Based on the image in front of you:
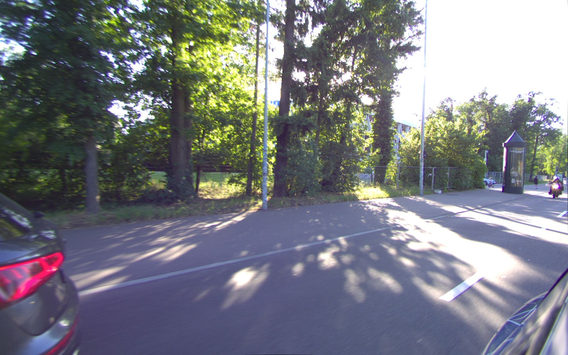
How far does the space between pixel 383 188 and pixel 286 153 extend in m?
10.9

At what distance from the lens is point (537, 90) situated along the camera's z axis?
201 ft

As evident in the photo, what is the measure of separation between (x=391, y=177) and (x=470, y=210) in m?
13.6

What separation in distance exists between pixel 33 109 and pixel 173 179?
15.6 feet

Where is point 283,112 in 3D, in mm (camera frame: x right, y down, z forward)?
(170, -2811, 14015)

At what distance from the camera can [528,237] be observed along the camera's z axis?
717 cm

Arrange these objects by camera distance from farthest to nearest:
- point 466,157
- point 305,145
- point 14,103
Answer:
point 466,157, point 305,145, point 14,103

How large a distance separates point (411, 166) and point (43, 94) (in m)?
25.5

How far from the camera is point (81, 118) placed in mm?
8143

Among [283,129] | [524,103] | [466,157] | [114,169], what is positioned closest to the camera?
[114,169]

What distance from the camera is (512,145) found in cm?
2602

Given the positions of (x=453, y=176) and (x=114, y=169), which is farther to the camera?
(x=453, y=176)

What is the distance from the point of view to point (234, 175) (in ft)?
54.9

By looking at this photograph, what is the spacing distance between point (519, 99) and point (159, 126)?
76.2 meters

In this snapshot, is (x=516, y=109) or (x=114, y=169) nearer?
(x=114, y=169)

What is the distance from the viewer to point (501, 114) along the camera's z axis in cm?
6228

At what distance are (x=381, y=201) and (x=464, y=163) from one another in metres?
17.9

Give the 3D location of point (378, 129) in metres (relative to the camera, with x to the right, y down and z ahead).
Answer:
(8.42, -3.70, 25.11)

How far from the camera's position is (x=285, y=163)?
1460 cm

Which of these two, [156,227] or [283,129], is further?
[283,129]

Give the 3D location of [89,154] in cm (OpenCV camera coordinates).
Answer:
(-566, -55, 870)

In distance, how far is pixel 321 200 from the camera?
14.5 meters

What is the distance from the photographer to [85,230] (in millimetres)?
7611
